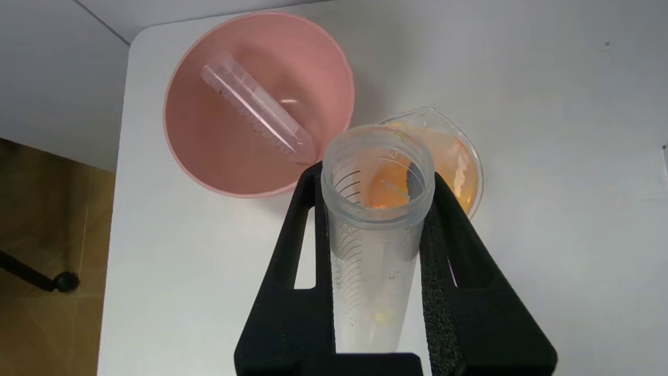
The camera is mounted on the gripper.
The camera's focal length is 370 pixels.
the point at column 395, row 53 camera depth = 349 millimetres
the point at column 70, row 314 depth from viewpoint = 1227 millimetres
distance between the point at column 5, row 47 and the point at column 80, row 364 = 1150 millimetres
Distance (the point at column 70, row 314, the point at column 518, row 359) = 1529 millimetres
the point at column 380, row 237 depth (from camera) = 104 millimetres
